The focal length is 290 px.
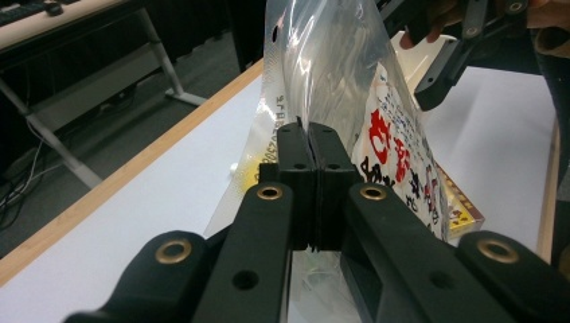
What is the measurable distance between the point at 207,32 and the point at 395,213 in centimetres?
280.1

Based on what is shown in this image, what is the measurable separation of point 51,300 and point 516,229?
522mm

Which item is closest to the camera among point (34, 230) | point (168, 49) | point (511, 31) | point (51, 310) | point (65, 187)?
point (511, 31)

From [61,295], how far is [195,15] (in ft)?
8.216

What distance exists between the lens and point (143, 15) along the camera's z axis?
5.307ft

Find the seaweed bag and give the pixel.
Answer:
[343, 81]

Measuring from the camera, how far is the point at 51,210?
141.0cm

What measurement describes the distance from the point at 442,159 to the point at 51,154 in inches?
82.93

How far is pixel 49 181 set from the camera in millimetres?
1579

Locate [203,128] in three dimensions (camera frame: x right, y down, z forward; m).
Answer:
(-0.148, -0.061, 0.532)

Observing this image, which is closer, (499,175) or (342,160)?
(342,160)

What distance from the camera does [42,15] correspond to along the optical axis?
102.7 centimetres

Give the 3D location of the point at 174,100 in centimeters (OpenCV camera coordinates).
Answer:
(-76.1, -42.2, 200.0)

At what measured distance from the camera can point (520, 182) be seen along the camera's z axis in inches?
13.63

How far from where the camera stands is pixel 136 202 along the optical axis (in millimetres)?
425

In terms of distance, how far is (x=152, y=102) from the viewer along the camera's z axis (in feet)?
6.614

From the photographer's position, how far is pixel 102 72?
62.76 inches

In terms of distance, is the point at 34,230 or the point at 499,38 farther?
the point at 34,230
